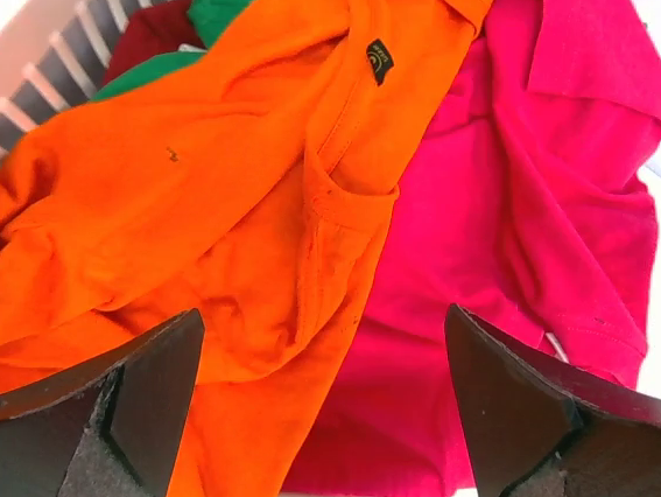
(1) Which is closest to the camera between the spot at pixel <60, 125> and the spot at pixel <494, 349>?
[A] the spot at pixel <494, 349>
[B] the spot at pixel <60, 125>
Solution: A
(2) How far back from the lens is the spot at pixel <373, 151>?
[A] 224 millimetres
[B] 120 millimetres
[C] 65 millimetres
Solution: A
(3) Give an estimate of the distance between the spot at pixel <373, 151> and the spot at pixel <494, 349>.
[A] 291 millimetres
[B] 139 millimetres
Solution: B
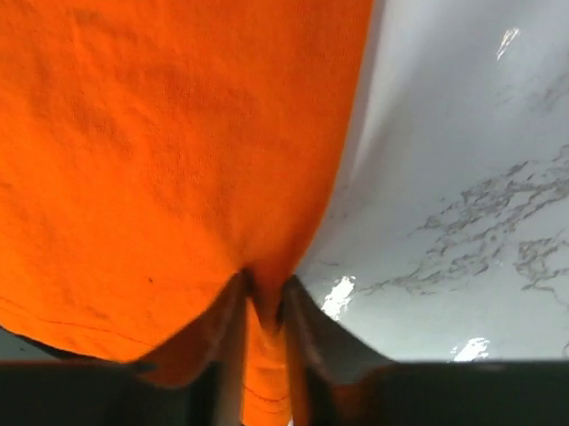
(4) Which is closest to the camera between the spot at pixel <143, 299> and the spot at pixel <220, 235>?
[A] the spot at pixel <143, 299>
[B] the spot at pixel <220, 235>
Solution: B
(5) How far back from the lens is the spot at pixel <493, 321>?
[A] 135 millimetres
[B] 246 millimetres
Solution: A
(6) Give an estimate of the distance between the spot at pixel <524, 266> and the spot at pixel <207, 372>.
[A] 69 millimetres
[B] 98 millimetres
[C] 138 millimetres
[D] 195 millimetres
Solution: B
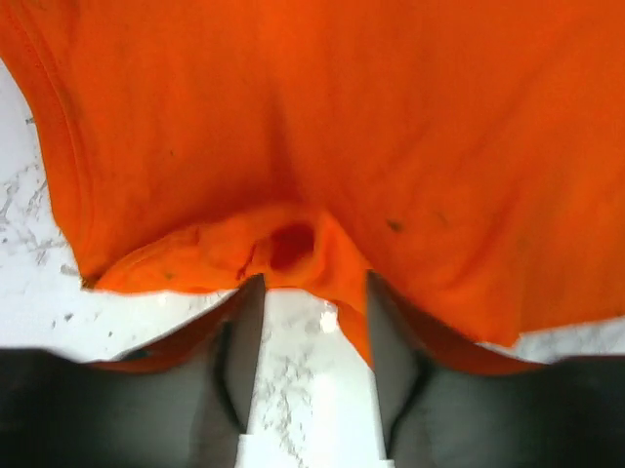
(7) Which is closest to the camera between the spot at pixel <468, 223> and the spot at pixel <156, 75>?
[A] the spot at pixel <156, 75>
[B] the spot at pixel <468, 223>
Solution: A
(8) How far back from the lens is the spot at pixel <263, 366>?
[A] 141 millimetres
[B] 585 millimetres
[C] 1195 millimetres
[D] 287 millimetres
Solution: D
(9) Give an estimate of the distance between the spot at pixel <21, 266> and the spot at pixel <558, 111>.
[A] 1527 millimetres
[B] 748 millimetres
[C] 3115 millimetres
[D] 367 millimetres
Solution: D
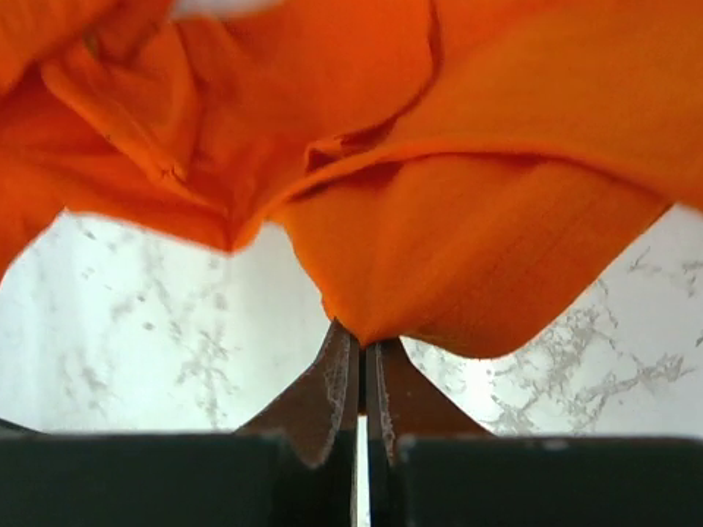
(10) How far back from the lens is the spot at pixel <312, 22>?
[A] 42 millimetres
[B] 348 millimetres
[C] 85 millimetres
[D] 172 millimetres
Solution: B
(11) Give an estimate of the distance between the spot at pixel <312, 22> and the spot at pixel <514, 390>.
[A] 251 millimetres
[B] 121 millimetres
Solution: A
